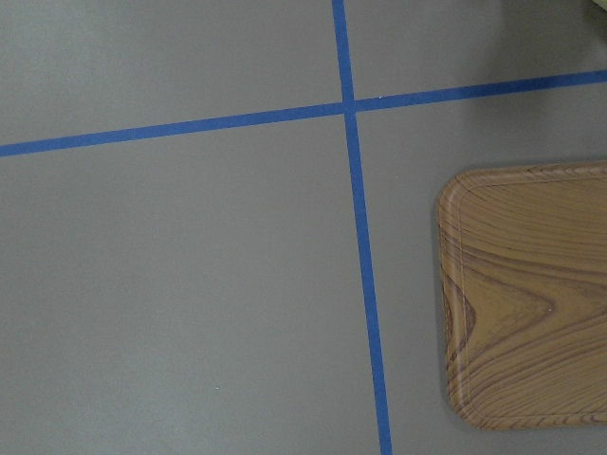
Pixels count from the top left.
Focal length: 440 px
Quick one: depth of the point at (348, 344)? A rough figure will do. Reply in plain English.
Along the camera's viewing axis, the point at (348, 344) is 38 cm out.
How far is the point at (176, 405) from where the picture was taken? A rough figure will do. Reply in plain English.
The distance between the lens and the point at (176, 405) is 39 cm.
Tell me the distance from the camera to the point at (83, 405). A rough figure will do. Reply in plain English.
From the viewpoint of this photo, the point at (83, 405) is 40 cm away.
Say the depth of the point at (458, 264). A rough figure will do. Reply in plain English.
The z-distance from the camera to the point at (458, 264) is 36 cm.
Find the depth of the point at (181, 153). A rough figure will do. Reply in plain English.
In camera coordinates, the point at (181, 153) has a depth of 38 cm.
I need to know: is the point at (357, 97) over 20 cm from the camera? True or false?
True
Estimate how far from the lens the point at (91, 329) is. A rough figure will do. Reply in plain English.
The z-distance from the camera to the point at (91, 329) is 39 cm.
